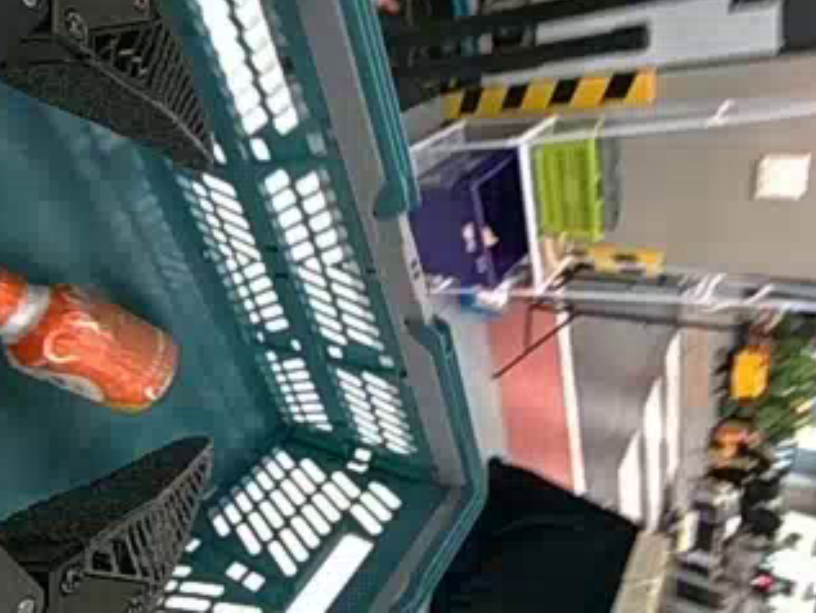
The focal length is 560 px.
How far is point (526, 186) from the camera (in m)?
1.80
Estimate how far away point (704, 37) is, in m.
1.68
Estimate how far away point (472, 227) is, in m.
1.77
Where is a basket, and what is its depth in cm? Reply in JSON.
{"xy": [253, 253], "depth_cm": 44.8}
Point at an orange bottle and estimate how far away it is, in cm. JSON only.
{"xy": [83, 346], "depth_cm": 36.4}
